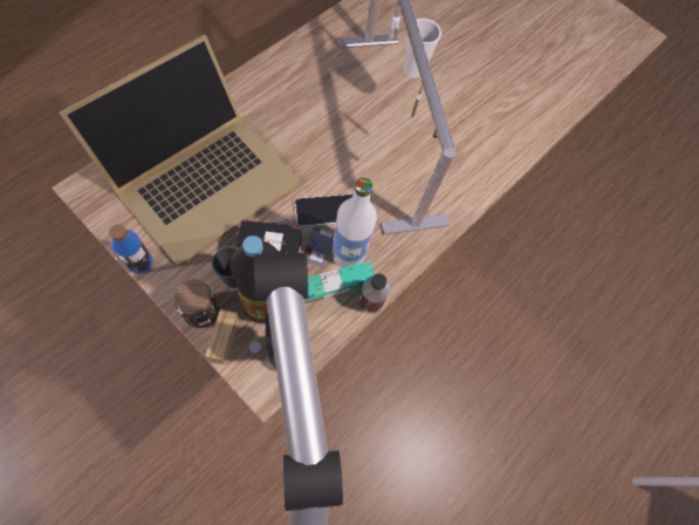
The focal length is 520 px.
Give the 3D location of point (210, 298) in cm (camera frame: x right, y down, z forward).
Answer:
(-26.8, 6.9, 101.0)

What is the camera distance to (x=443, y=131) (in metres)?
0.952

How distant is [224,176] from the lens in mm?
1214

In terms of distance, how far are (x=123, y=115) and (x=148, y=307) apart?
925 mm

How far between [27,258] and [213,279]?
1.148 m

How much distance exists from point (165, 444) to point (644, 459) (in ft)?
5.362

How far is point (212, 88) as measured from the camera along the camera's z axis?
1.197 meters

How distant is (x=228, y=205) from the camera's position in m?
1.188

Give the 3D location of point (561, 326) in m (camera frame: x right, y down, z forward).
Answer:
(0.805, 0.243, 1.978)

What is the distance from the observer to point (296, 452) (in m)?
0.635

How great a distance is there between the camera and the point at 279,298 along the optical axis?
2.234 feet

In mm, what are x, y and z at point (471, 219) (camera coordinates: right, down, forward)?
(290, -102, 1246)

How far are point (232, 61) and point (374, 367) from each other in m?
1.461

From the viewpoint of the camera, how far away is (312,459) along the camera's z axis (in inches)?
24.86

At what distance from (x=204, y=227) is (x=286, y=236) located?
0.645ft

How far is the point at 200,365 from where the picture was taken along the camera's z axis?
71.05 inches

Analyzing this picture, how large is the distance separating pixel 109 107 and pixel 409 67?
2.076 feet

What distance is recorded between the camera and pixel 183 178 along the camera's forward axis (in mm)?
1204
